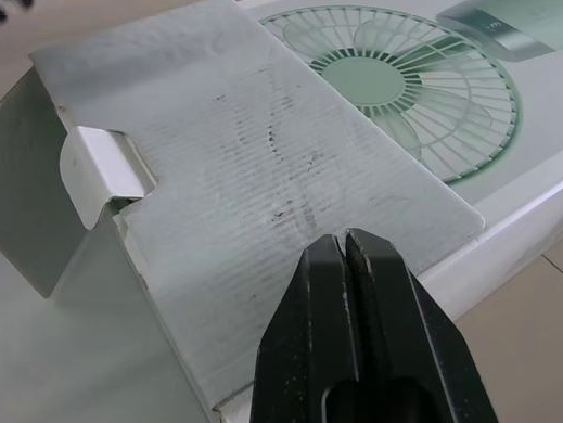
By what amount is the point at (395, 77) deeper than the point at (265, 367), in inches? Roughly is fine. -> The point at (395, 77) is 3 inches farther back.
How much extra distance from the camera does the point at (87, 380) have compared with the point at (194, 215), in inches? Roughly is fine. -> By about 2 inches.
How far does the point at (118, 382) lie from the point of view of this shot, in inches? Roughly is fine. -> It's about 6 inches away.
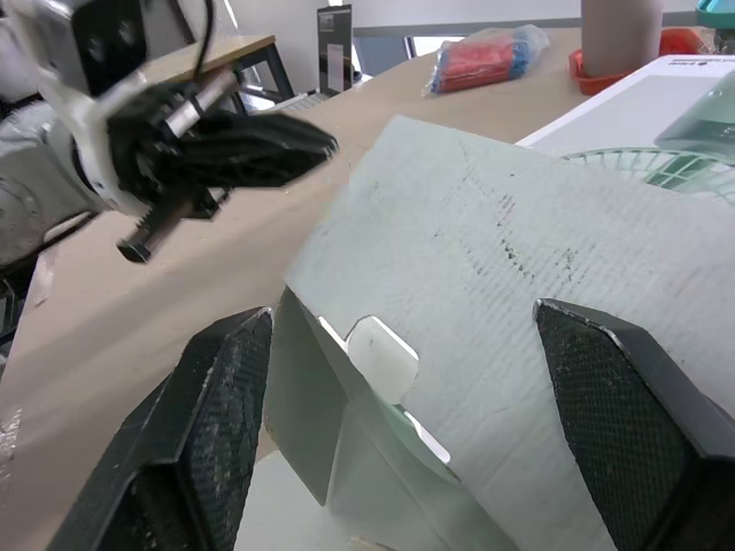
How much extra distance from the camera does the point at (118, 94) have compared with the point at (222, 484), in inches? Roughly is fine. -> By about 6 inches.
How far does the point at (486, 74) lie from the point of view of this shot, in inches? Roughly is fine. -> It's about 21 inches away.
